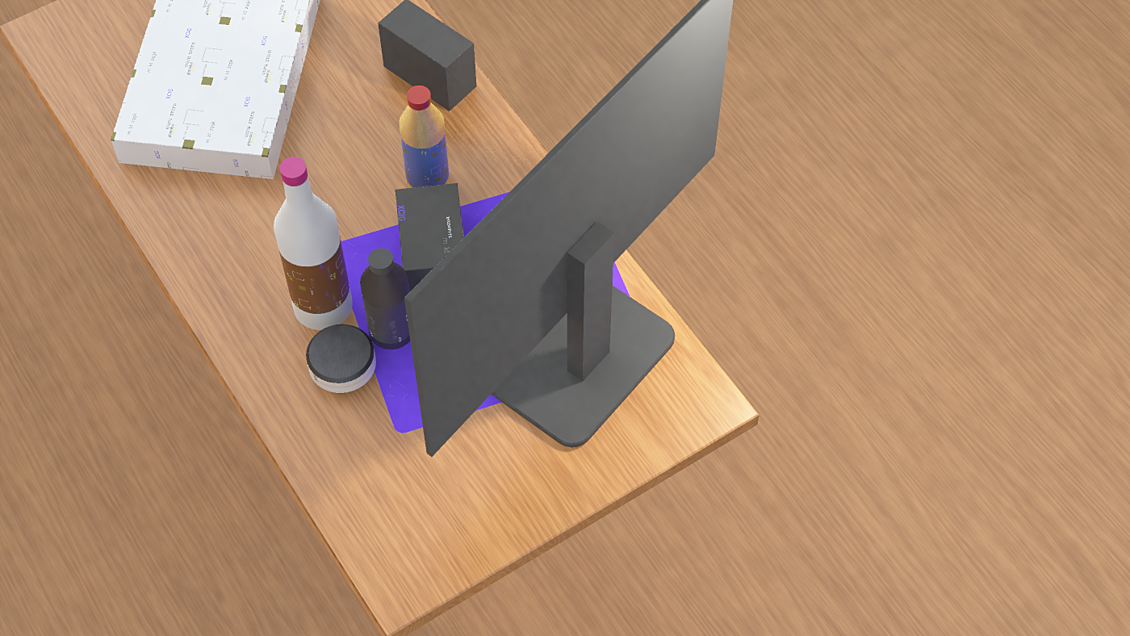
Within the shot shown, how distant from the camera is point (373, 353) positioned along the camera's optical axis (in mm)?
2248

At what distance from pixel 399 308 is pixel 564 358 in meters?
0.22

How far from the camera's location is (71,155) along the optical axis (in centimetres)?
331.8

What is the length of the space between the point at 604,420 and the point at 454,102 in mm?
534

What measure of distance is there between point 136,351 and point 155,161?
752 mm

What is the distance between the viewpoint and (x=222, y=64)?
2.46 metres

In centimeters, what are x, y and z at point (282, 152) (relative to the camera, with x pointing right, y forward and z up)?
(-38.4, 245.0, 22.6)

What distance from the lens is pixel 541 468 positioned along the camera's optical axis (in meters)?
2.20

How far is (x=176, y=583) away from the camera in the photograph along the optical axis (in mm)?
2879

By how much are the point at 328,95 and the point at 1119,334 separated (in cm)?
146.9

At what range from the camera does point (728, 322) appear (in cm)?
313.2

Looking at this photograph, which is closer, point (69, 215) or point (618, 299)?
point (618, 299)

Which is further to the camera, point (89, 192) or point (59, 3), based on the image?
point (89, 192)

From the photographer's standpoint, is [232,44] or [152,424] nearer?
[232,44]

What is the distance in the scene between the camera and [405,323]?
225.2cm

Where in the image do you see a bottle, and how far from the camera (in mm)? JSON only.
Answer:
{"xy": [311, 252], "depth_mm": 2149}

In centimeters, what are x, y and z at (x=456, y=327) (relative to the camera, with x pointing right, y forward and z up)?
(-11.4, 189.0, -1.0)

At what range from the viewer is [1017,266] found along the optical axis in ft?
10.47
